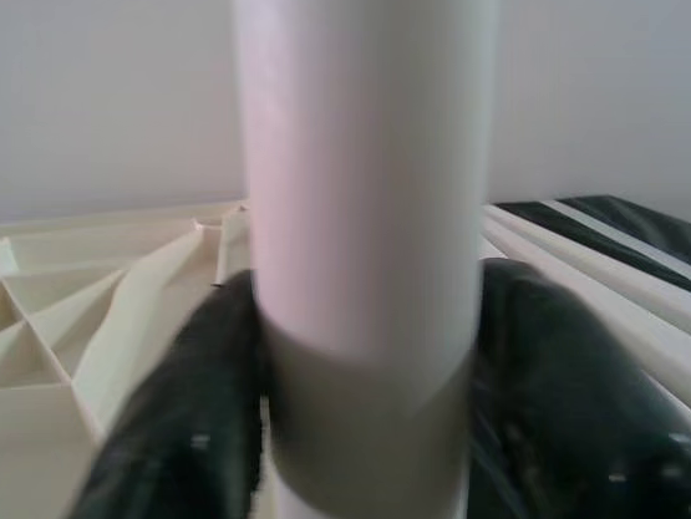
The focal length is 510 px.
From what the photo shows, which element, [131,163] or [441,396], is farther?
[131,163]

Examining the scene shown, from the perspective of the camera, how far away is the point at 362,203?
0.204 ft

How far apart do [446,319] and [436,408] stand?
0.045ft

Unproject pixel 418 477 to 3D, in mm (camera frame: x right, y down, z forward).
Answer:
(11, 32, 75)

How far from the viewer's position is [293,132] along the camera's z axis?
63mm

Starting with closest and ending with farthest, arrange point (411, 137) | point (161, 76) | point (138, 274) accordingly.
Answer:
1. point (411, 137)
2. point (138, 274)
3. point (161, 76)

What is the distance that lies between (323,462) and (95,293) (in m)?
0.331

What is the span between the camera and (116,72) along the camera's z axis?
20.80 inches

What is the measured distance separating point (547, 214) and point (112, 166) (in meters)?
0.497

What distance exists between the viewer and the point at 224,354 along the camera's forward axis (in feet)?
0.207

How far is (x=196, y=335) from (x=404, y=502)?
40 mm

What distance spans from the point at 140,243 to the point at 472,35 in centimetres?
46.5

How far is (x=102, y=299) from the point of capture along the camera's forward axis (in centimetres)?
34.9

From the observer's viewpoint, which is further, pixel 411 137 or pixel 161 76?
pixel 161 76

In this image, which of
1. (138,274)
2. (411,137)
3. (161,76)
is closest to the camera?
(411,137)

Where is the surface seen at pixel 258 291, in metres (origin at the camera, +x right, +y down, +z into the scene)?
(-0.013, 0.005, 0.074)

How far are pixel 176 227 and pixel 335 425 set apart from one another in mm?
456

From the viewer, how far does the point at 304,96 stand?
0.061 metres

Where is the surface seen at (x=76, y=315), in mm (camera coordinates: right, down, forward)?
(-178, 37, 325)

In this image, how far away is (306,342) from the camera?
0.069 meters

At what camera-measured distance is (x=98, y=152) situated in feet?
1.809

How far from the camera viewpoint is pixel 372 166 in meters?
0.061
